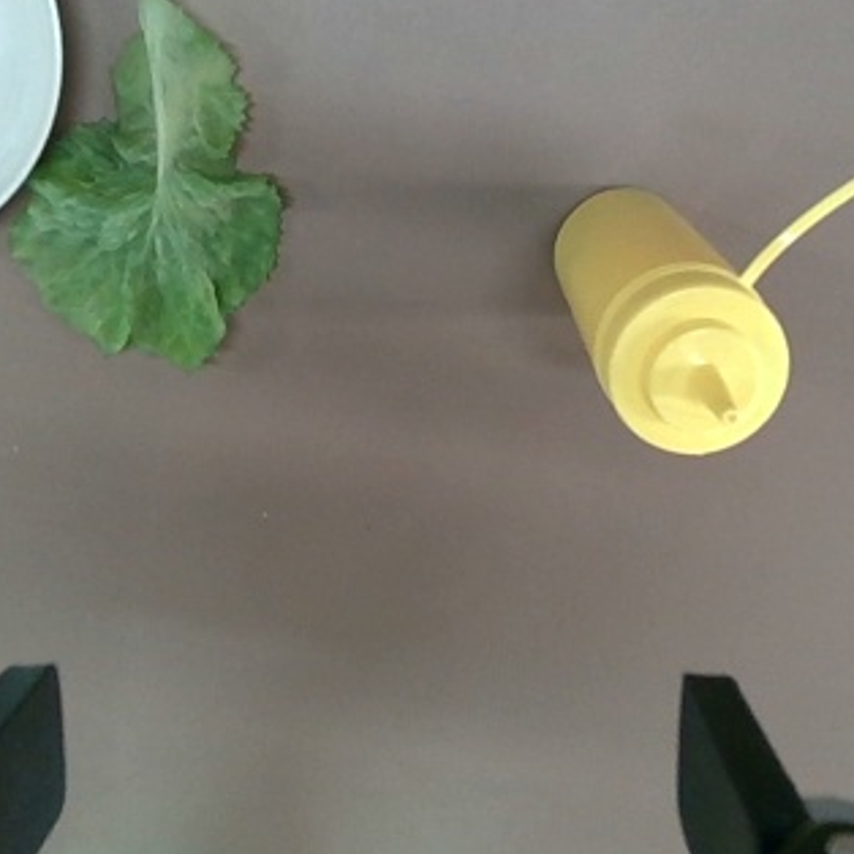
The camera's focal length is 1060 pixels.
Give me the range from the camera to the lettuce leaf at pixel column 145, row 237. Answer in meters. The z-distance from the camera to the lettuce leaf at pixel column 145, row 237 is 0.488 meters.
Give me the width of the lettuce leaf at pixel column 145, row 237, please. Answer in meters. The breadth of the lettuce leaf at pixel column 145, row 237 is about 0.113 meters.
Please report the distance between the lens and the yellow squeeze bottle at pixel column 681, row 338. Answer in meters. The distance from the camera to the yellow squeeze bottle at pixel column 681, row 338 is 0.345 meters.
